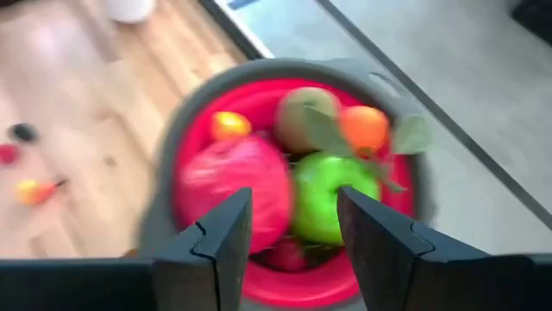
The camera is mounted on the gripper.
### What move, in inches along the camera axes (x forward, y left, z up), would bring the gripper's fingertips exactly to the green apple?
3.9, -1.1, 0.2

